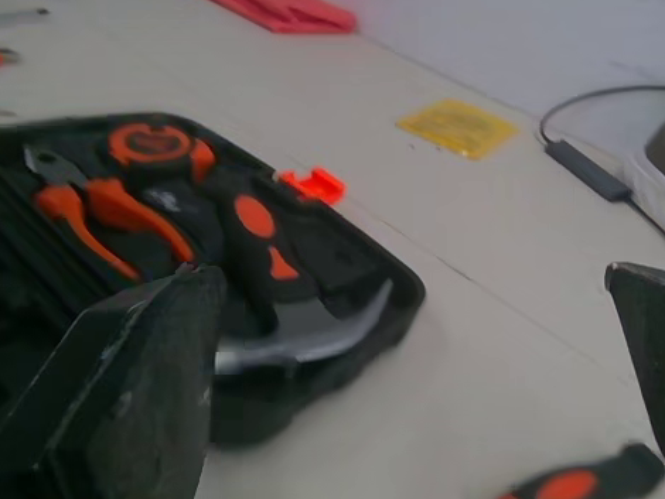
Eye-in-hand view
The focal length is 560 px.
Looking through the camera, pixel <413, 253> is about 365 mm away.
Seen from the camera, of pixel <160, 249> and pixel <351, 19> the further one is pixel <351, 19>.
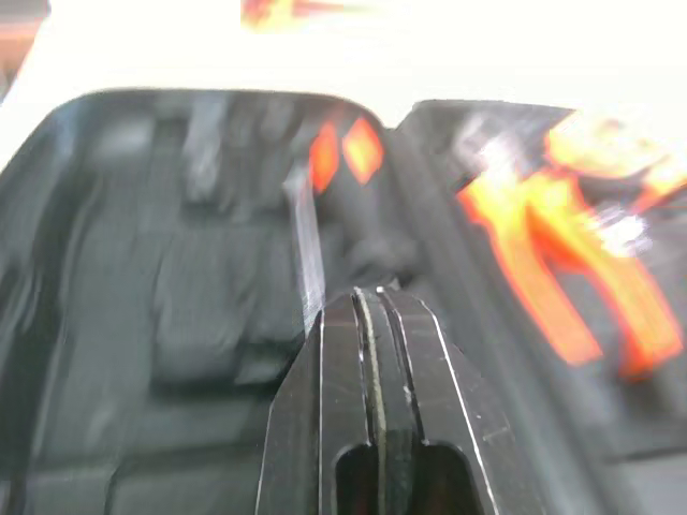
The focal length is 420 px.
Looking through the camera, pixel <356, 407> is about 59 mm away.
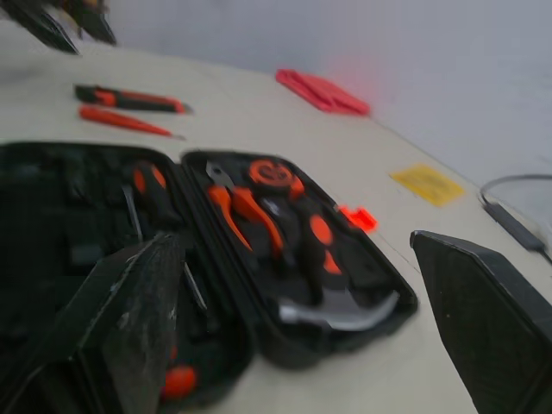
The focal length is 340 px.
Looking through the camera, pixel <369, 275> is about 293 mm away.
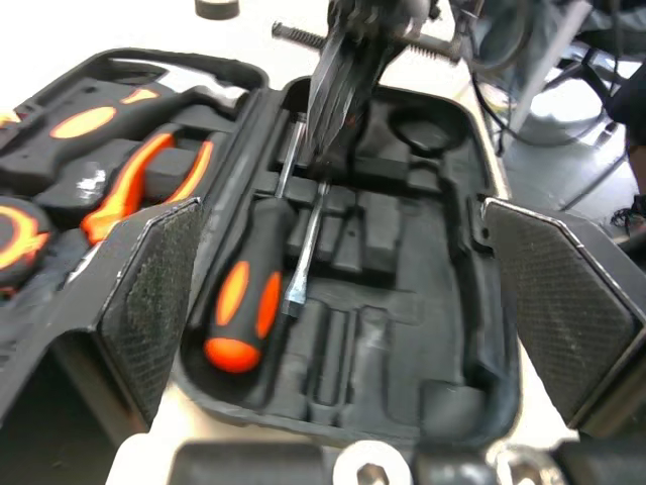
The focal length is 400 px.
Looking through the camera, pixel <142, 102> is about 247 mm away.
